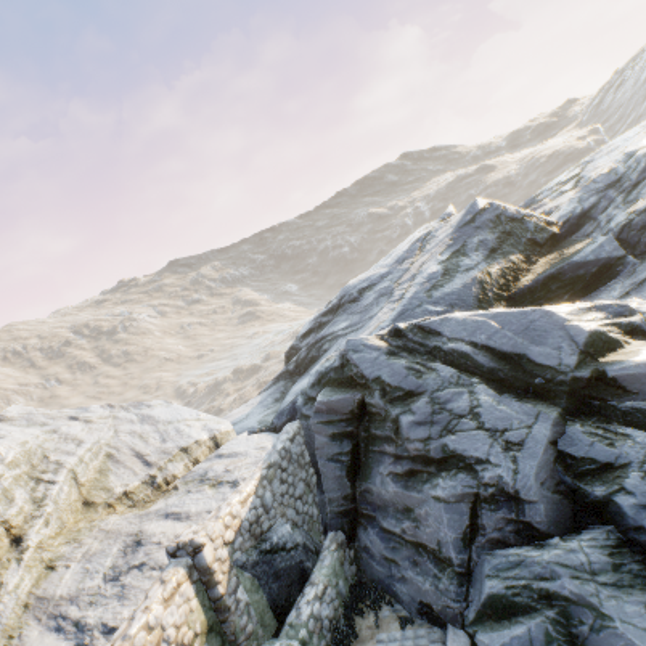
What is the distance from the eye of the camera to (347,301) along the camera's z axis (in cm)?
1977

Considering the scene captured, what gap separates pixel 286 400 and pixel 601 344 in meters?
9.10

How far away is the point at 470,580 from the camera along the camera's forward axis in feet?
28.3

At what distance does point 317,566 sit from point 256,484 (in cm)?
204

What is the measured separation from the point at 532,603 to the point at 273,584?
4.50m

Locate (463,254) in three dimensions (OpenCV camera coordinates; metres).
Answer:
(4.09, -2.02, 16.12)

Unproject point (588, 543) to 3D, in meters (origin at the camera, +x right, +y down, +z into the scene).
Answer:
(3.75, 3.20, 7.94)

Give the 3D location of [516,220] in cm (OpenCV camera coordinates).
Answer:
(611, -327, 1760)

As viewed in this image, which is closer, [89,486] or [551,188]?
[89,486]

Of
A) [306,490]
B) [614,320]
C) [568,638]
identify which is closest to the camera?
[568,638]

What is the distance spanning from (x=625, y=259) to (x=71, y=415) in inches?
746

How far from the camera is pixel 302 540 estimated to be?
36.7ft

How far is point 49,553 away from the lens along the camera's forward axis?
35.7 feet

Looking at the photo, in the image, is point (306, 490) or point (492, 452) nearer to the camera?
point (492, 452)

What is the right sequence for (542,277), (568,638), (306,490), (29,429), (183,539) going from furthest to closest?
(29,429), (542,277), (306,490), (183,539), (568,638)

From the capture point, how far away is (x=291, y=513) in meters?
11.6

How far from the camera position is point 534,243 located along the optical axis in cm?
1771

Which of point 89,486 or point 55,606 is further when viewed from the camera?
point 89,486

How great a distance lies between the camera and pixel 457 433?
30.5ft

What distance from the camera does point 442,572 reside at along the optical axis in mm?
9021

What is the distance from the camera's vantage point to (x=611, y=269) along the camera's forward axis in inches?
600

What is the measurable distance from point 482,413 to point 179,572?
5723 millimetres

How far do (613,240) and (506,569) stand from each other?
35.5 ft
